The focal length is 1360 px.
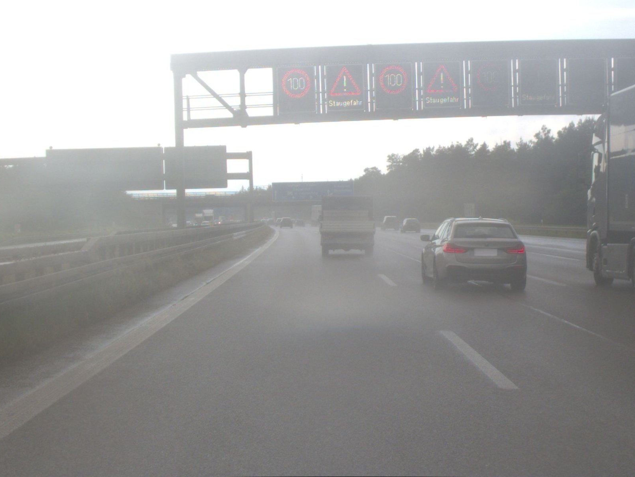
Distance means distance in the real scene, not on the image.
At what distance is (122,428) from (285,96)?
44.2 m

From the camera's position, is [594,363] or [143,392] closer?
[143,392]

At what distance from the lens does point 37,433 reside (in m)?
9.48

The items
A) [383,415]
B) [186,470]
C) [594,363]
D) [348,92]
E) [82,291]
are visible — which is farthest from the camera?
[348,92]

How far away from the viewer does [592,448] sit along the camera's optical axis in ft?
29.4

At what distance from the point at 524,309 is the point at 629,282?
2.10 m

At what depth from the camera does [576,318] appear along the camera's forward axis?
82.7 feet

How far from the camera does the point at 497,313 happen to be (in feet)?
83.5

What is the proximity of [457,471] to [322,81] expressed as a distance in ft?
150

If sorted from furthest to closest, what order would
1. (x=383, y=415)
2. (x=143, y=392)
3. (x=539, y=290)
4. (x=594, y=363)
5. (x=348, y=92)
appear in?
(x=348, y=92) → (x=539, y=290) → (x=594, y=363) → (x=143, y=392) → (x=383, y=415)

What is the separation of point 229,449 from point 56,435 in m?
1.50

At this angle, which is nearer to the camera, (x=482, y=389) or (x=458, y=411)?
(x=458, y=411)

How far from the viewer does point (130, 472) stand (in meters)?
7.98

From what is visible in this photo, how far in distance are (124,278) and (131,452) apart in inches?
601

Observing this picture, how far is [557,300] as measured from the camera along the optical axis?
2538 cm

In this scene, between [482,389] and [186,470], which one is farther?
[482,389]

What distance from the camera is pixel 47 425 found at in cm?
987

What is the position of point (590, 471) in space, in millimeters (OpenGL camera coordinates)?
(1639, -1388, -8136)

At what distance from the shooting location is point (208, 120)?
53.8 m

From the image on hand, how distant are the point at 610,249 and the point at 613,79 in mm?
30034

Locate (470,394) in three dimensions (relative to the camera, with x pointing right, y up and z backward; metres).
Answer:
(1.29, -1.31, -11.48)

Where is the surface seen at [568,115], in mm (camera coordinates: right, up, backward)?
(9934, 4842, -53647)

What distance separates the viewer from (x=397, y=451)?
8.64 metres
